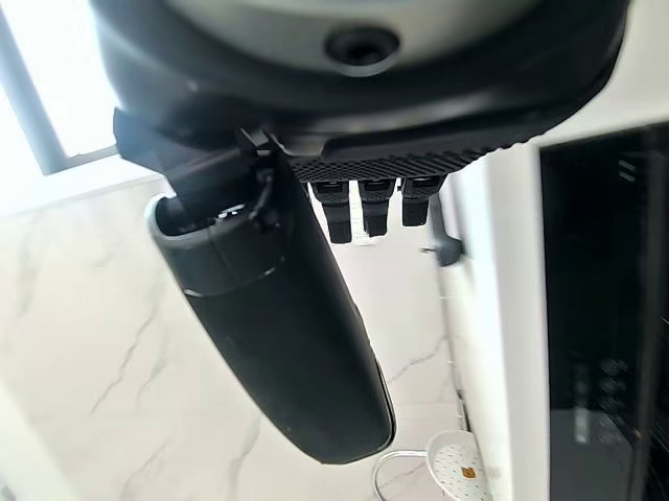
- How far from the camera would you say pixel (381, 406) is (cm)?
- 8.6 centimeters
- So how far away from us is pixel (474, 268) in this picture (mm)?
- 356 millimeters
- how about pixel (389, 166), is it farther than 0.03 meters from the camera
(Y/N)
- Y
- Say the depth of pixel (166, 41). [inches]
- 1.6 inches
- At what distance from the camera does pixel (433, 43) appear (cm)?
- 4.3 centimeters
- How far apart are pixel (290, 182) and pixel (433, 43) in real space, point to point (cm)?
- 3.1 centimeters
